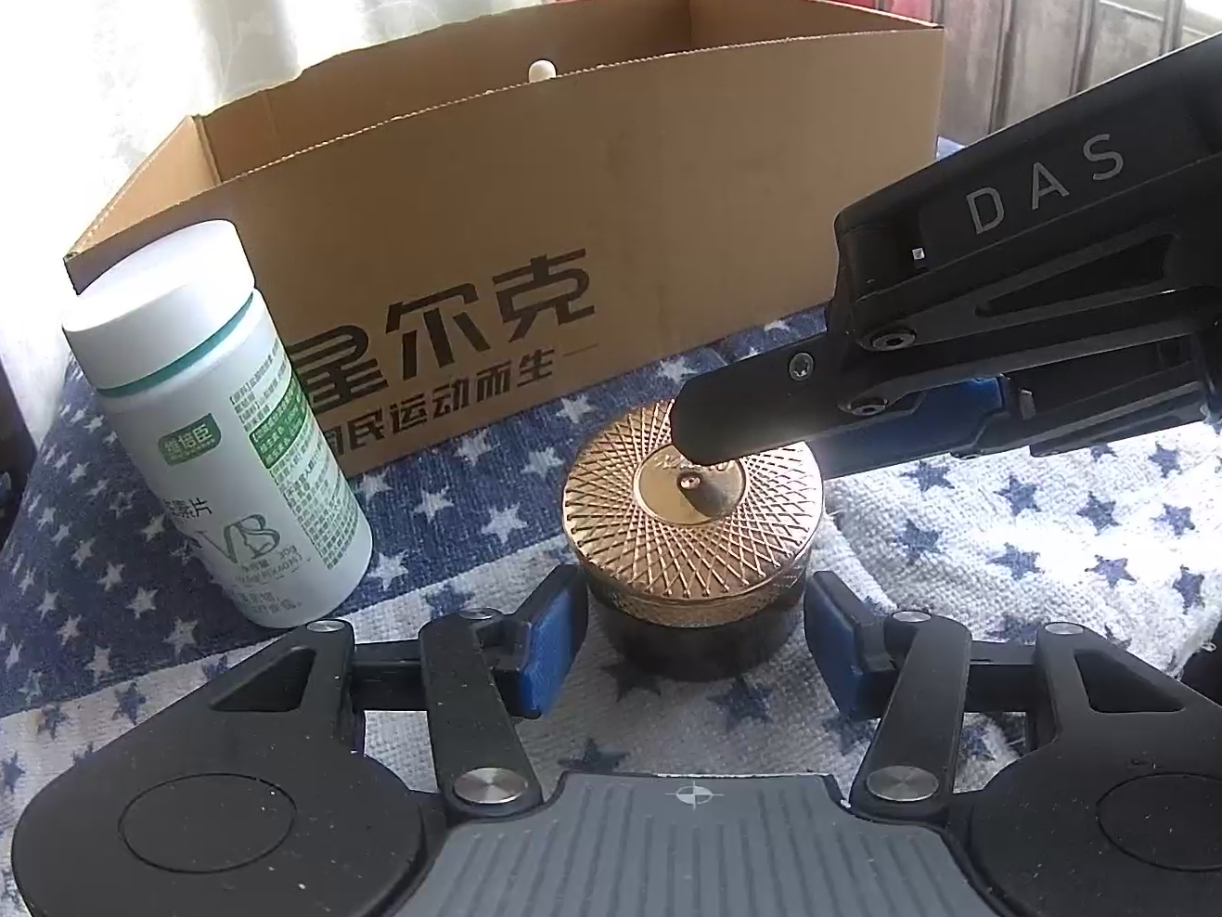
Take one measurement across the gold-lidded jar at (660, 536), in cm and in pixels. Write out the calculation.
Real span ≈ 4.9 cm
Opposite edges: (562, 513), (804, 570)
Span in pixels = sqrt((804 - 562)^2 + (570 - 513)^2) = 249 px
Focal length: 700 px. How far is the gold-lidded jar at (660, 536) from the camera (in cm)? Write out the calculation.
Distance from the camera = focal length * real span / span in pixels = 700 * 4.9 / 249 = 13.8 cm
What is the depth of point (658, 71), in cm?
17.5
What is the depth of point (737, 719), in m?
0.153
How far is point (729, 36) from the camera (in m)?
0.352
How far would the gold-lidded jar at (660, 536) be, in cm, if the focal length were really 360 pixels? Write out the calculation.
Distance from the camera = focal length * real span / span in pixels = 360 * 4.9 / 249 = 7.1 cm
